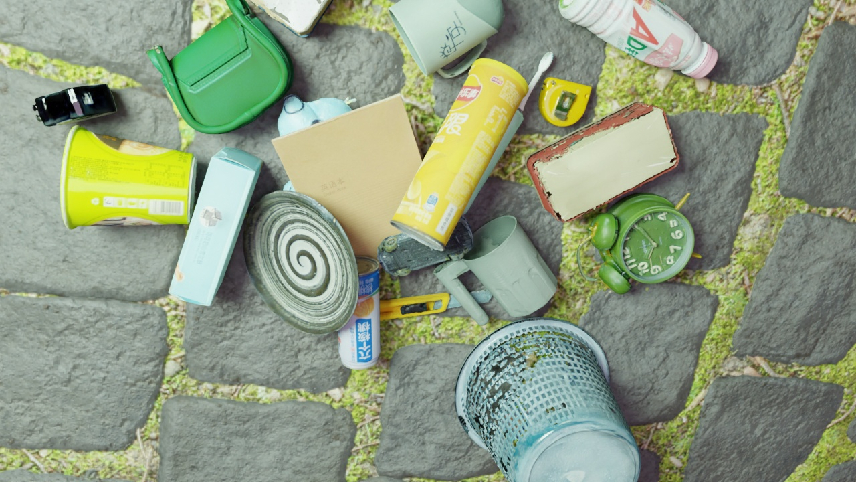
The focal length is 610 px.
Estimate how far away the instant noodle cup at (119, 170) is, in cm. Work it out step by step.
Edges: (60, 176), (195, 176)
Physical size across the view ≈ 14.9 cm
Apparent size = 195 − 60 = 135 px
Distance = focal length × physical size ÷ apparent size = 610 × 14.9 ÷ 135 = 67.3 cm
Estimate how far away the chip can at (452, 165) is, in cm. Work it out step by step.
Edges: (507, 65), (415, 239)
Physical size across the view ≈ 22.4 cm
Apparent size = √((507 − 415)² + (239 − 65)²) = 197 px
Distance = focal length × physical size ÷ apparent size = 610 × 22.4 ÷ 197 = 69.4 cm
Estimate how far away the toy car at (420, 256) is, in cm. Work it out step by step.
Edges: (378, 262), (473, 235)
Physical size across the view ≈ 12.0 cm
Apparent size = √((473 − 378)² + (262 − 235)²) = 99 px
Distance = focal length × physical size ÷ apparent size = 610 × 12.0 ÷ 99 = 73.9 cm
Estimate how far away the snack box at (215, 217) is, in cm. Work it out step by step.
Edges: (239, 149), (188, 303)
Physical size across the view ≈ 18.8 cm
Apparent size = √((239 − 188)² + (303 − 149)²) = 162 px
Distance = focal length × physical size ÷ apparent size = 610 × 18.8 ÷ 162 = 70.8 cm
